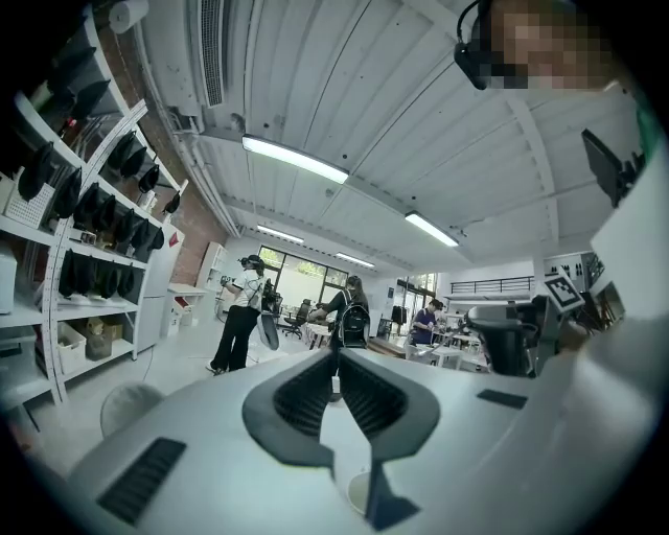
Prompt: Give me the range from the camera to the spot at (206, 357).
A: 1.7 meters
B: 1.2 meters
Response: A

Prompt: Estimate the camera's range to the spot at (295, 274).
A: 3.4 meters
B: 4.9 meters
C: 2.3 meters
D: 7.0 meters
Response: B

Prompt: Which is farther from the spot the photo was taken from, the spot at (356, 189) or the spot at (205, 193)?
A: the spot at (356, 189)
B: the spot at (205, 193)
Response: B

Prompt: Can you tell if the spot at (348, 130) is closer to the camera than the spot at (271, 195)?
A: Yes
B: No
Response: A

Prompt: Measure how far the spot at (295, 274) and the spot at (271, 195) are from each other.
A: 2.5 meters
B: 1.4 meters
Response: A

Prompt: What's the z-distance of the spot at (353, 189) from the camera?
A: 1.1 meters
B: 2.0 meters
Response: B

Prompt: The spot at (353, 189) is how far from the spot at (348, 130)?
A: 0.4 meters
B: 0.8 meters
C: 0.2 meters
Response: B

